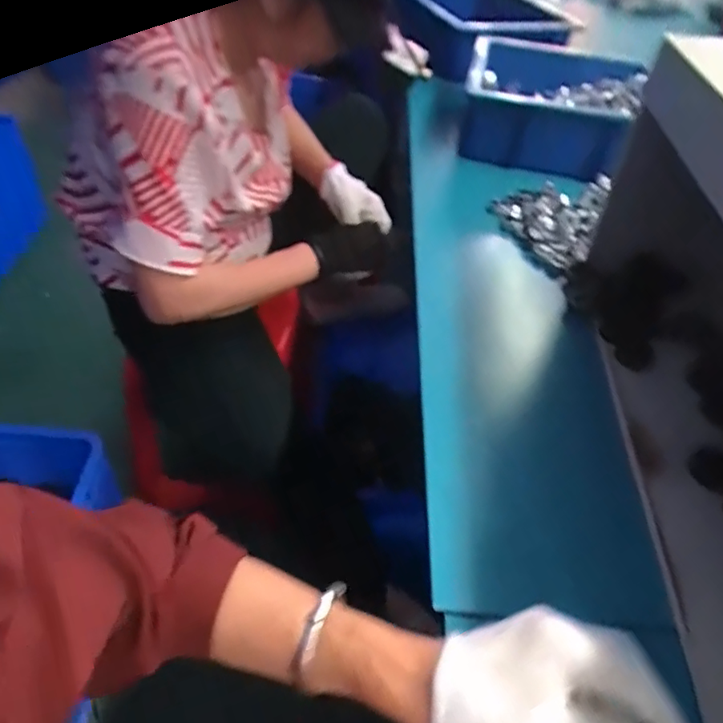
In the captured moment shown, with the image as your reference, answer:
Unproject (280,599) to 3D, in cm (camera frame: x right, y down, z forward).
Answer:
(-5.2, 15.2, 36.9)

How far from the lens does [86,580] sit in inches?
11.96

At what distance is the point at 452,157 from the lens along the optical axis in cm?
94.6

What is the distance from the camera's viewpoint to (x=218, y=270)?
2.268 ft

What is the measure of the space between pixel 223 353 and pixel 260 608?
2.062 feet

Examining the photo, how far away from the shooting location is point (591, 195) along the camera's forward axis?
88.0 cm

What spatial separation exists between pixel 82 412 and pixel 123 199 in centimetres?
66.7

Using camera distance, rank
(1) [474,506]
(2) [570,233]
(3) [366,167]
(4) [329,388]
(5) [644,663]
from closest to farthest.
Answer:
(5) [644,663]
(1) [474,506]
(2) [570,233]
(3) [366,167]
(4) [329,388]

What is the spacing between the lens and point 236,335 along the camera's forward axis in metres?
0.914

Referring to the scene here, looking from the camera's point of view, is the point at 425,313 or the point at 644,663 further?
the point at 425,313

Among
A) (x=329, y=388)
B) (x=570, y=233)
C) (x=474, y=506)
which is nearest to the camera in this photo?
(x=474, y=506)

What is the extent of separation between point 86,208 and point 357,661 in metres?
0.614

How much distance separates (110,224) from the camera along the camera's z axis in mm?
691

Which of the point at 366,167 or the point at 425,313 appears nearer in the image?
the point at 425,313

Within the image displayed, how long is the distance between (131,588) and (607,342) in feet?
1.676

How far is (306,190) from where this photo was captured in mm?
1055

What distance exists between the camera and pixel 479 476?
0.590m

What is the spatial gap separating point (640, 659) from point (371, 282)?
923 mm

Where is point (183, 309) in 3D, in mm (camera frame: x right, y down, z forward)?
(-211, -61, 687)

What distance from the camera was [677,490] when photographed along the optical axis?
50.3cm

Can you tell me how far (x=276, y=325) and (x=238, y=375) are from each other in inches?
5.29

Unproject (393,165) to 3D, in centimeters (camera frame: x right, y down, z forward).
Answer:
(6.4, -39.7, 117.8)

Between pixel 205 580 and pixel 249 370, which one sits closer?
pixel 205 580
